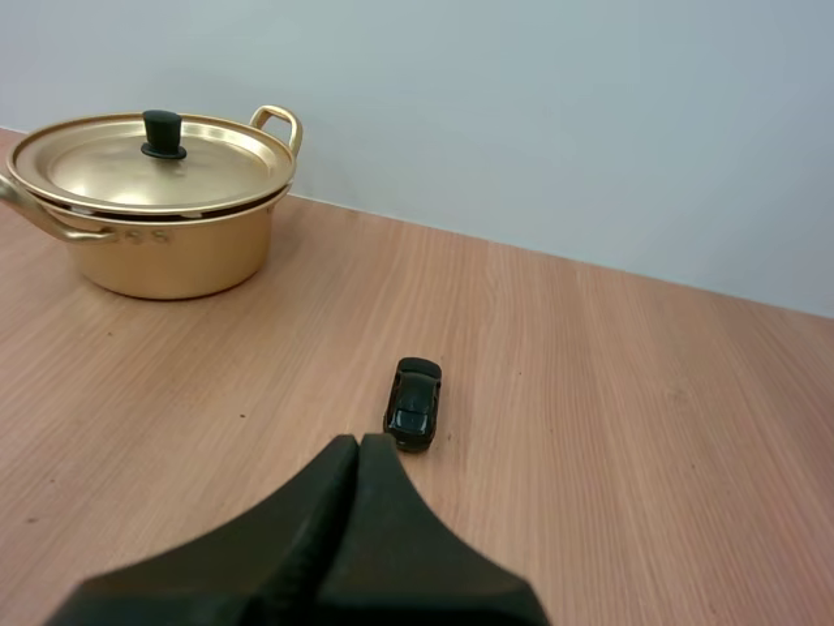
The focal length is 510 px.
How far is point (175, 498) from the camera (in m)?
0.23
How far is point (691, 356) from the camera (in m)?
0.39
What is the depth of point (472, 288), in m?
0.41
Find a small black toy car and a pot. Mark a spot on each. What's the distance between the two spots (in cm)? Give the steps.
Small black toy car: pixel (415, 403), depth ≈ 27.0 cm
Pot: pixel (154, 215), depth ≈ 28.1 cm
Gap in the image plane ≈ 17.9 cm
Depth gap = 28.1 - 27.0 = 1.1 cm
Distance = √(gap in the image plane² + depth gap²) = √(17.9² + 1.1²) = 17.9 cm
